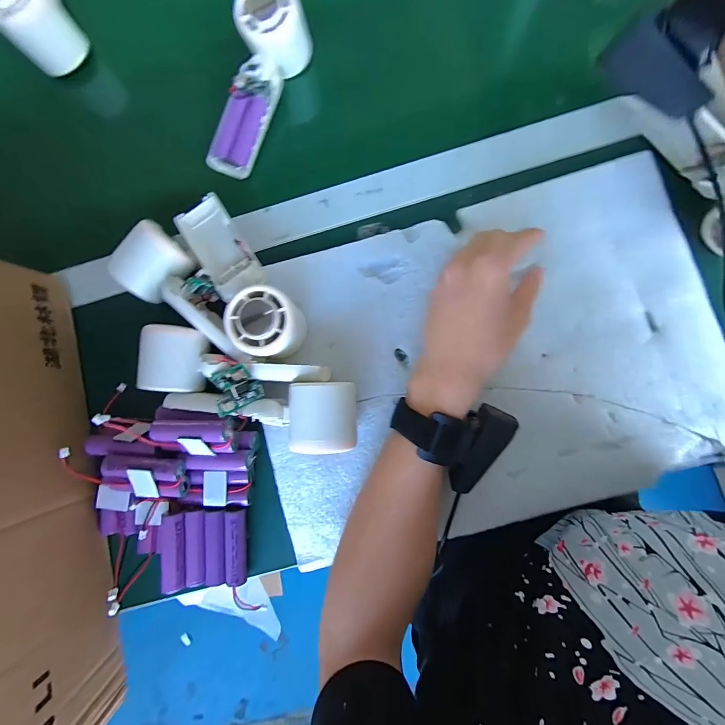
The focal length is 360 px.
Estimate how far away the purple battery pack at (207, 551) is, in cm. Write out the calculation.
Edge pixels: (156, 550), (247, 550)
True span ≈ 8.0 cm
Span in the image = 247 - 156 = 91 px
Distance from the camera = focal length × true span / span in the image = 360 × 8.0 / 91 = 31.6 cm
